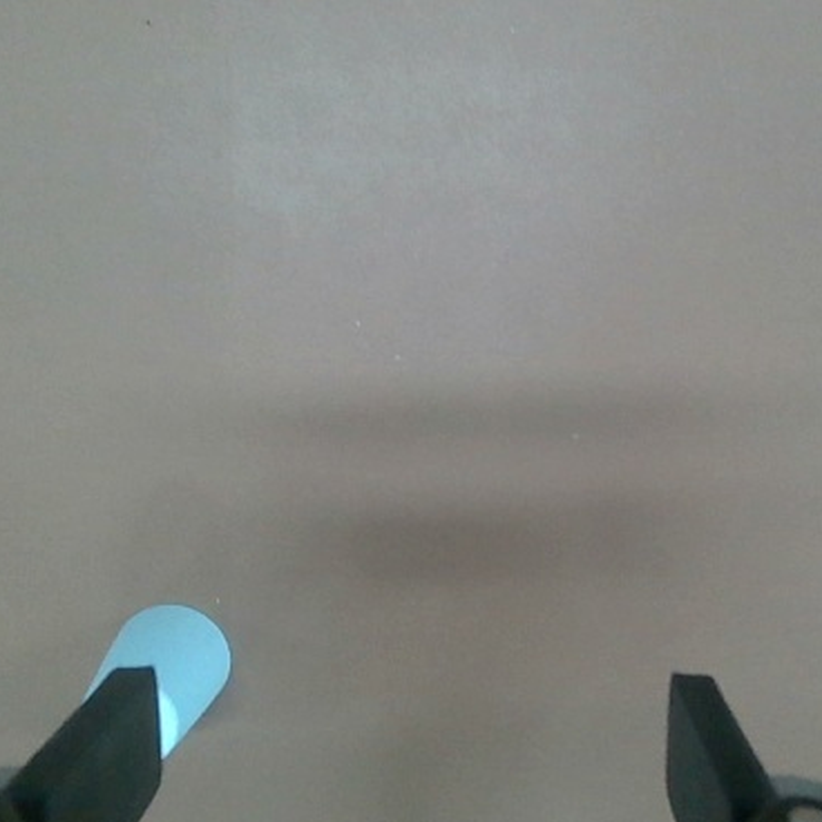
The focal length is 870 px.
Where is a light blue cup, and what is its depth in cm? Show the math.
Location: (173, 653)
Edges: (117, 636), (208, 704)
Span in the image = sqrt((208 - 117)^2 + (704 - 636)^2) = 114 px
Real span ≈ 7.0 cm
Depth = focal length * real span / span in the image = 870 * 7.0 / 114 = 53.4 cm
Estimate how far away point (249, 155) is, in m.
0.519
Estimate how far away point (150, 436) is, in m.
0.543
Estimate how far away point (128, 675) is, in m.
0.143
